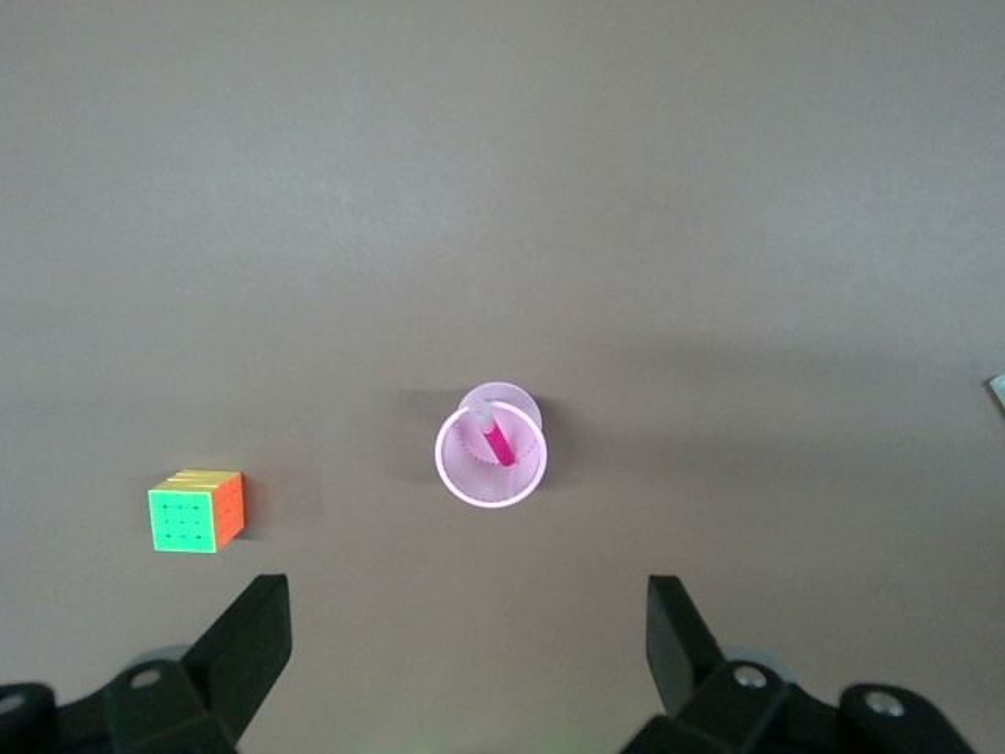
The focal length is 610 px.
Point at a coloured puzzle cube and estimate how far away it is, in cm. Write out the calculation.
Position in the image: (197, 509)
Edge pixels: (197, 470), (197, 552)
Size in pixels = 552 - 470 = 82 px
Actual size: about 7.9 cm
Distance = focal length * actual size / size in pixels = 610 * 7.9 / 82 = 58.8 cm
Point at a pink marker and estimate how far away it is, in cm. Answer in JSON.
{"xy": [479, 409], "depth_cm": 47.7}
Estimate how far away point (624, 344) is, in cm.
56.7
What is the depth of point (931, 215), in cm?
53.3
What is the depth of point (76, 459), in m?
0.615
